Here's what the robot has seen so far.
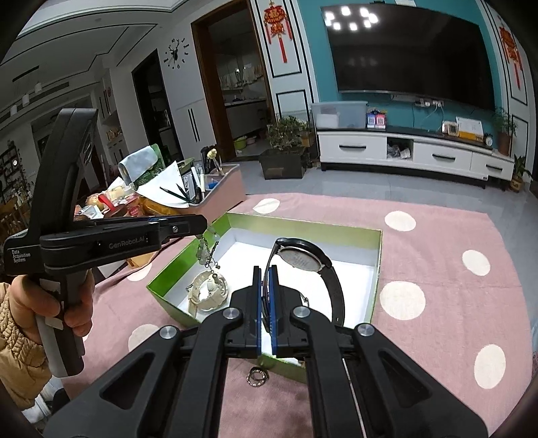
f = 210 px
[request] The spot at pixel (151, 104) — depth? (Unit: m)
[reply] roughly 3.15m
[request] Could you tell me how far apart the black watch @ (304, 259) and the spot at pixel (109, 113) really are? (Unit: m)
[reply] roughly 4.45m
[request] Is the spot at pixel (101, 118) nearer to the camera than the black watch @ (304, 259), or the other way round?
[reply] the black watch @ (304, 259)
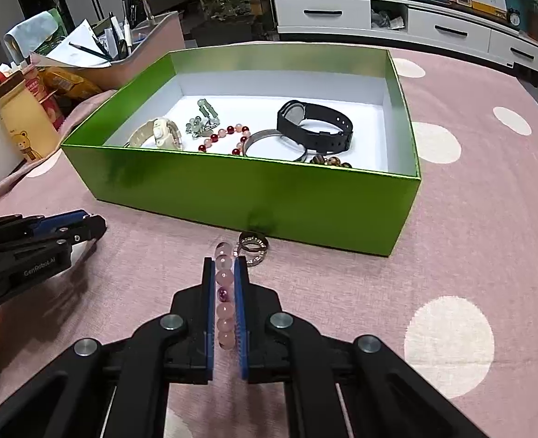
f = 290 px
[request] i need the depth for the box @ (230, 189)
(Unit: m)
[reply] roughly 0.18m
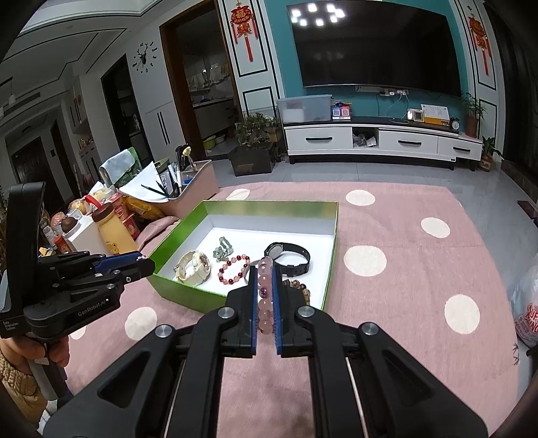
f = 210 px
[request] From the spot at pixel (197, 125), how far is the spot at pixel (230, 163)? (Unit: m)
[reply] roughly 0.94m
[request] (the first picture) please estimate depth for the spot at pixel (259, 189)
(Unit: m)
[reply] roughly 1.78m
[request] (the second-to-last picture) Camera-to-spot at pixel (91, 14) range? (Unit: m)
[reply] roughly 1.86m
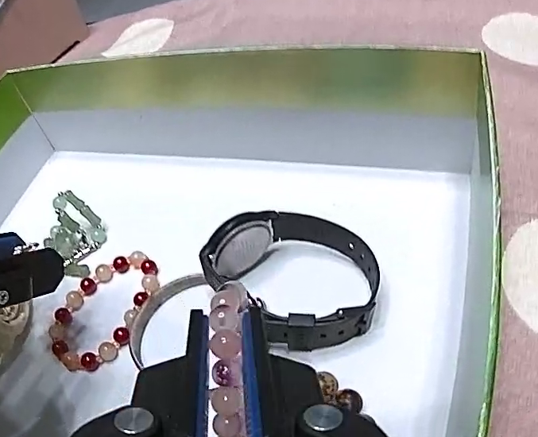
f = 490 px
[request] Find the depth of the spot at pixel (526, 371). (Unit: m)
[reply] roughly 0.17m
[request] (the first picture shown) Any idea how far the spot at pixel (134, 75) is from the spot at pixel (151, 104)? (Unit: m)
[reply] roughly 0.76m
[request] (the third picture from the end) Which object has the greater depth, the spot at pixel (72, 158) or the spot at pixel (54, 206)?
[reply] the spot at pixel (54, 206)
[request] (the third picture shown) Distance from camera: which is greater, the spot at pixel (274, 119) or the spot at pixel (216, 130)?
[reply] the spot at pixel (216, 130)
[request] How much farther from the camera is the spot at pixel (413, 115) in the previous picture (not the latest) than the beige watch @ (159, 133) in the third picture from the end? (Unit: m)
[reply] 1.18m
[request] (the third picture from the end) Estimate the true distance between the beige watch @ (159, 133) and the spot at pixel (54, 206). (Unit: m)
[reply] roughly 0.15m
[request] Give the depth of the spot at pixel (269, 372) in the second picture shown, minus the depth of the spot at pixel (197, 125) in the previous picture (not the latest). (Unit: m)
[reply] -2.56m
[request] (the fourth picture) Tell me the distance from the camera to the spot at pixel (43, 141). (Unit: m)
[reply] roughly 0.31m
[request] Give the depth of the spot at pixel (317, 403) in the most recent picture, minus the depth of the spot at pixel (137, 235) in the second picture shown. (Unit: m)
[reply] -0.13m
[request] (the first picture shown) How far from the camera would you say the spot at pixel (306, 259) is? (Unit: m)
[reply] roughly 0.13m
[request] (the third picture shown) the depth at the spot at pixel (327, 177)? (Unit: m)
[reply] roughly 1.60m
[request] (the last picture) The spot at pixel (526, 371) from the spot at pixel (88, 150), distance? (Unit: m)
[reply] roughly 0.28m
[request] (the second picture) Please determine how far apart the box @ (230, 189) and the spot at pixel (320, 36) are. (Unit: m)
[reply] roughly 1.79m
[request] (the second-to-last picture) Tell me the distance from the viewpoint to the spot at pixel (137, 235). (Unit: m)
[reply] roughly 0.51m
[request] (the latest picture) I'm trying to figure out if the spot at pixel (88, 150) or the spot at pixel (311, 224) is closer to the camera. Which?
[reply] the spot at pixel (311, 224)
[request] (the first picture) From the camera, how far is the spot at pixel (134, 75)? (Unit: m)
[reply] roughly 2.54m
